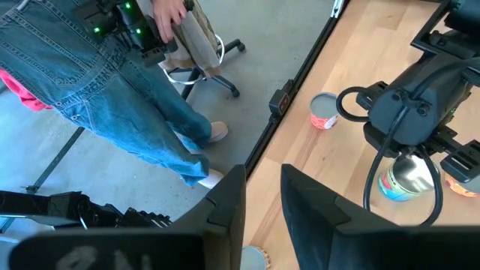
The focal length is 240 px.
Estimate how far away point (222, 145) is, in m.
1.520
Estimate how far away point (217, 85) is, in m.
1.722
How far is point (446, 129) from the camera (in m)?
0.324
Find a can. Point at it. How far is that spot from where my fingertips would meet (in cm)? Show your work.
Where the fingertips would meet: pixel (262, 175), depth: about 10.9 cm
Can: pixel (324, 112), depth: about 51.5 cm
Ahead = object depth - fingertip depth = 51.5 - 10.9 = 40.6 cm
Right of the fingertips: about 17.2 cm
Down from the fingertips: about -6.5 cm
Distance = sqrt(ahead^2 + right^2 + down^2) = sqrt(40.6^2 + 17.2^2 + (-6.5)^2) = 44.6 cm
